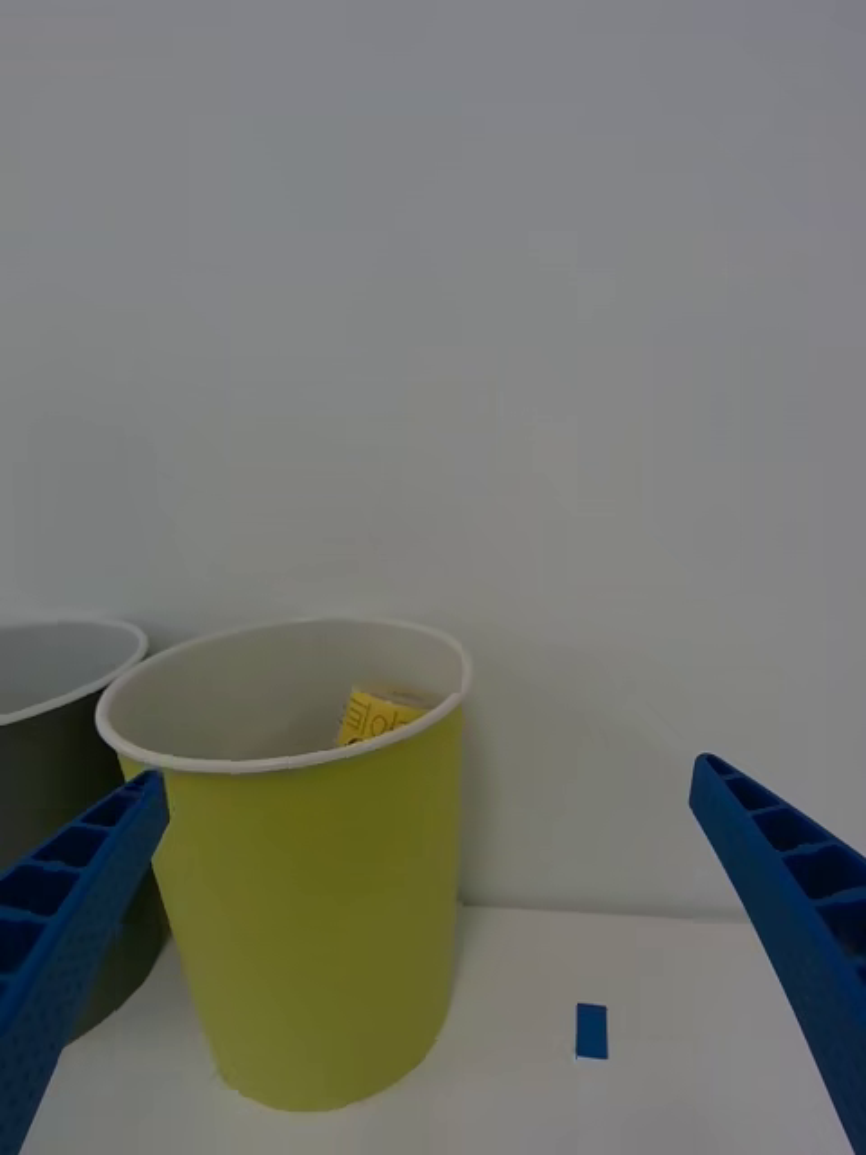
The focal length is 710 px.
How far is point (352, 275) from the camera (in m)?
0.416
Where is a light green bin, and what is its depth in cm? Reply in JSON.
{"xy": [309, 901], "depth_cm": 33.5}
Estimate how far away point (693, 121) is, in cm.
36.6
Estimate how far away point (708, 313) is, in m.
0.392
